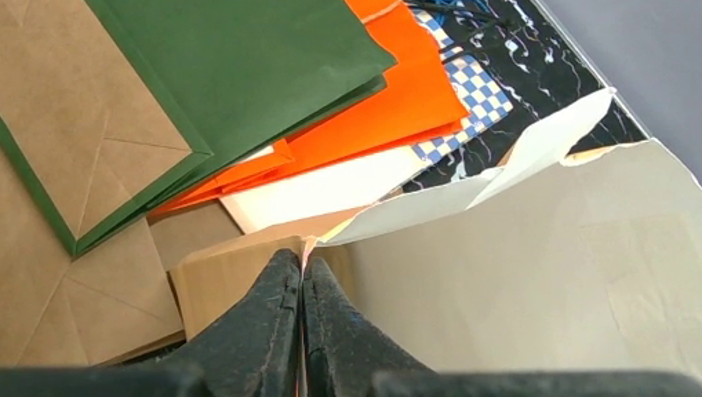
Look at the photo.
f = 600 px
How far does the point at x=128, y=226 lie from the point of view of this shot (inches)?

14.5

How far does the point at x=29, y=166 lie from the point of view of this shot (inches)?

14.6

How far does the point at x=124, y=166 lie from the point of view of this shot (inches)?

14.4

